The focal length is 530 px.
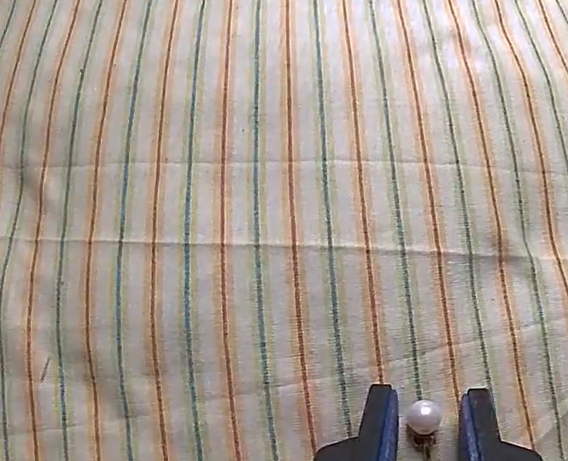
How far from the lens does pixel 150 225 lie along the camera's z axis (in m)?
0.139

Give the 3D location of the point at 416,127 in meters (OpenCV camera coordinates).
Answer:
(0.037, -0.030, 0.147)

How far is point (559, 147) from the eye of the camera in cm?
14.6

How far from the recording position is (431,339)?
12.8 centimetres

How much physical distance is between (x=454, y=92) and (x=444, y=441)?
101mm

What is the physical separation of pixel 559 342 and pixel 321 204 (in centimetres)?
7.5

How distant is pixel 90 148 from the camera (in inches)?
5.76

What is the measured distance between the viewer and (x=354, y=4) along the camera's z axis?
16.3 cm

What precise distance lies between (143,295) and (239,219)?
0.032 m

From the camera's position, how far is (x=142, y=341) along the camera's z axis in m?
0.129

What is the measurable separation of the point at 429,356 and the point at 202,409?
5.8 cm

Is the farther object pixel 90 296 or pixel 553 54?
pixel 553 54

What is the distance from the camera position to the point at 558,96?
0.498 ft

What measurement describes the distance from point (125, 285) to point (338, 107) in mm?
77

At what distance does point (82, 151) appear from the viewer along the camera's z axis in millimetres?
146

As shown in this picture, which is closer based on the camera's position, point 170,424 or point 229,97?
point 170,424

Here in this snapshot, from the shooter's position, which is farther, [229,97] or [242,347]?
[229,97]

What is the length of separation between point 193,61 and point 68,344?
88mm

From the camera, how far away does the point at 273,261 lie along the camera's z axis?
0.135 meters

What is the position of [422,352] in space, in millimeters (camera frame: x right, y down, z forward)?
(34, 31, 127)

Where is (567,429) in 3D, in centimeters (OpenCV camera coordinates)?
(7.4, 5.4, 11.9)
